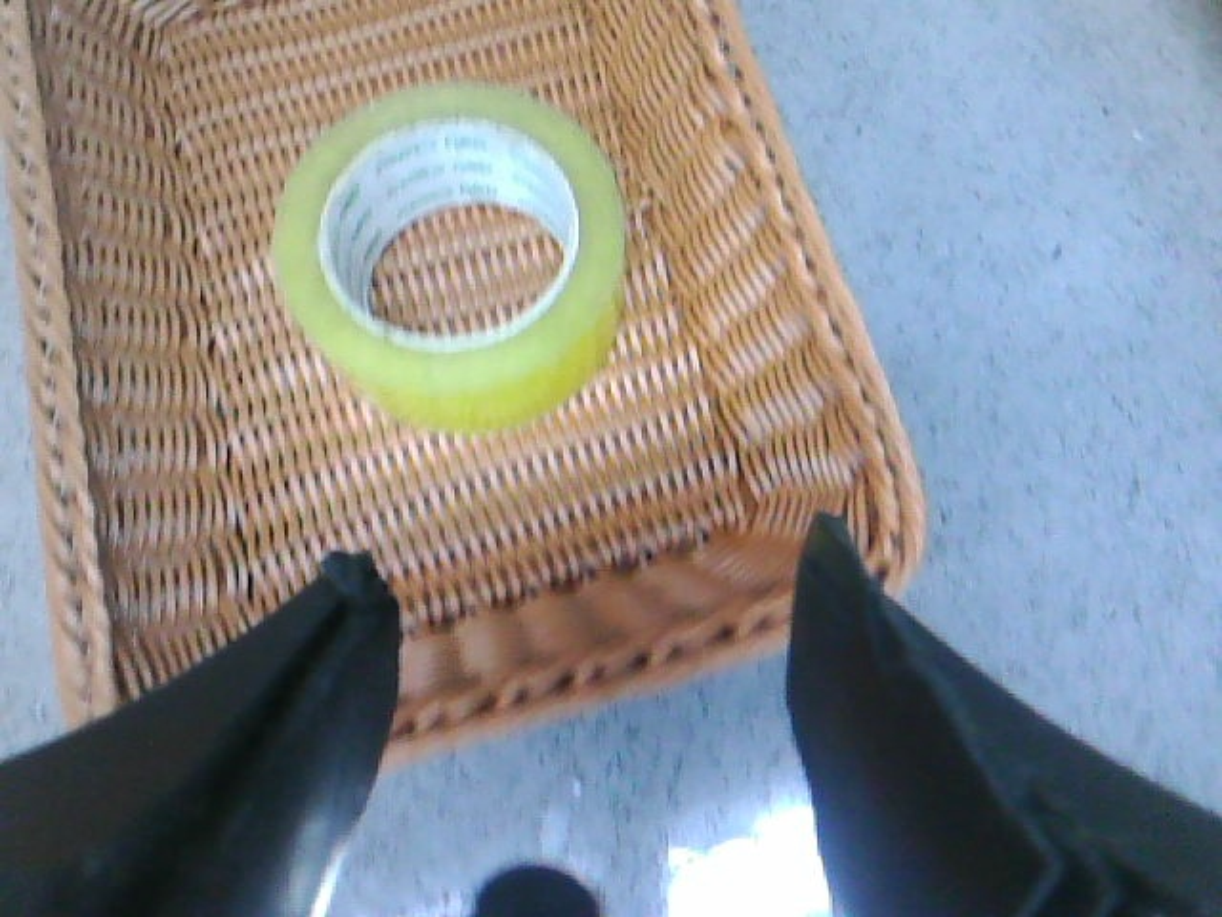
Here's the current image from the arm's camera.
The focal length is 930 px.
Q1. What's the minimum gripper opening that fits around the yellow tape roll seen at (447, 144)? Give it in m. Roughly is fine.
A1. ~0.11 m

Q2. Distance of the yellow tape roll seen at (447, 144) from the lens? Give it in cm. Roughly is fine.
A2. ~32 cm

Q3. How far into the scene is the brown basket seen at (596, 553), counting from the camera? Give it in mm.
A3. ~315 mm

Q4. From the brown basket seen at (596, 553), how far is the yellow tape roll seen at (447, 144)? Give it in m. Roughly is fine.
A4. ~0.15 m

